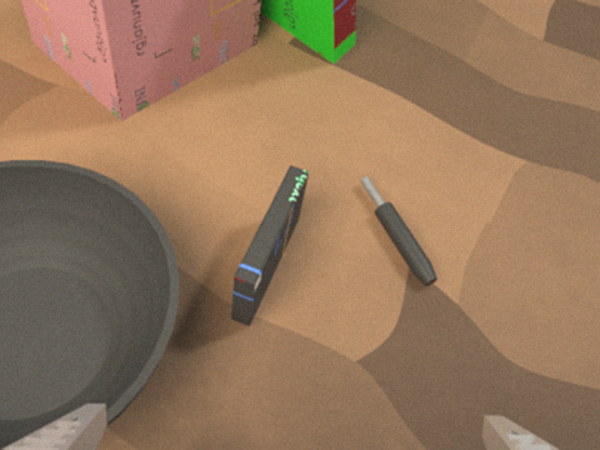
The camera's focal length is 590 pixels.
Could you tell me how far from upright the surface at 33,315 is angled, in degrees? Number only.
90
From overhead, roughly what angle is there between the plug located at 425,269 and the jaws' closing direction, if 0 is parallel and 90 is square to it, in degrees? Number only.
64
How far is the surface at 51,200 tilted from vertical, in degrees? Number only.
26
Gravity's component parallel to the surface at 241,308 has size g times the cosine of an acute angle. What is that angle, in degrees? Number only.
0
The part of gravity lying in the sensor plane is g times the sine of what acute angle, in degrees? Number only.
35
